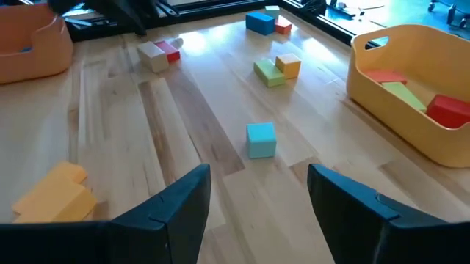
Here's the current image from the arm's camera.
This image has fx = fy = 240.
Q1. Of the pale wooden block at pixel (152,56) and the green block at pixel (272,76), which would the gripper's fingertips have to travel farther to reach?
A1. the pale wooden block

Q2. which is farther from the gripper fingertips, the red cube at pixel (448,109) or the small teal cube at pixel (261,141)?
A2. the red cube

